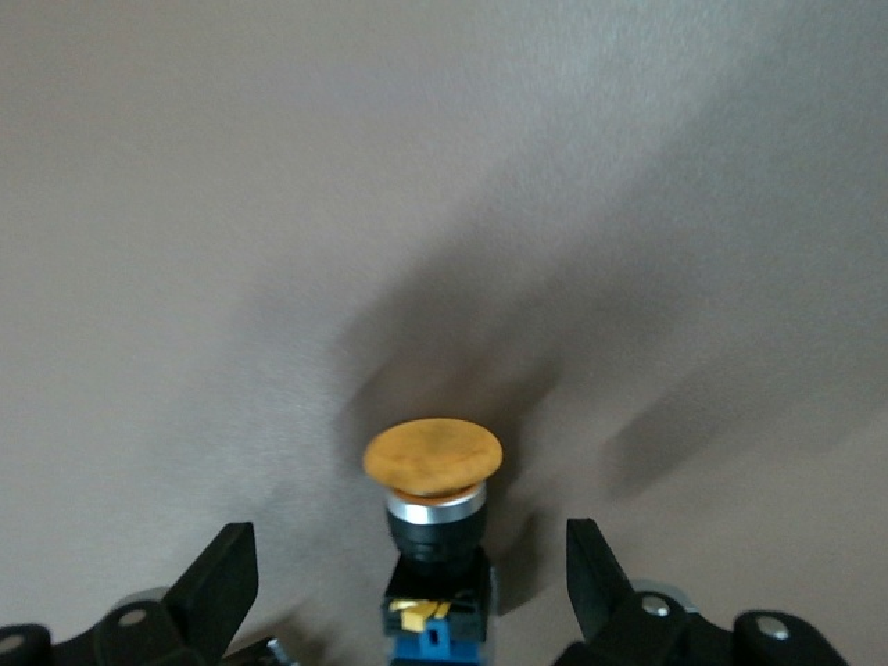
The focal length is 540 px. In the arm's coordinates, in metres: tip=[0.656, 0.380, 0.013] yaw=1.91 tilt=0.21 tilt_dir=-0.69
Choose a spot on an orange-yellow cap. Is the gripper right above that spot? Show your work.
Orange-yellow cap: pixel (430, 457)
Where the gripper would land: (411, 530)
Error right in the picture ≈ 0.007 m
Error up in the picture ≈ 0.027 m
Picture right, in the arm's axes = (cos(yaw), sin(yaw)) = (cos(1.91), sin(1.91)) = (-0.333, 0.943)
Picture up, in the arm's axes = (-sin(yaw), cos(yaw)) = (-0.943, -0.333)
Move = error right × picture right + error up × picture up = 0.007 × (-0.333, 0.943) + 0.027 × (-0.943, -0.333) = (-0.028, -0.002) m
New position = tip + move = (0.656, 0.380) + (-0.028, -0.002) = (0.628, 0.378) m
Length of the move = √((-0.028)² + (-0.002)²) = 0.028 m
Lined up (within 0.02 m)? 0.028 ≥ 0.02, so no
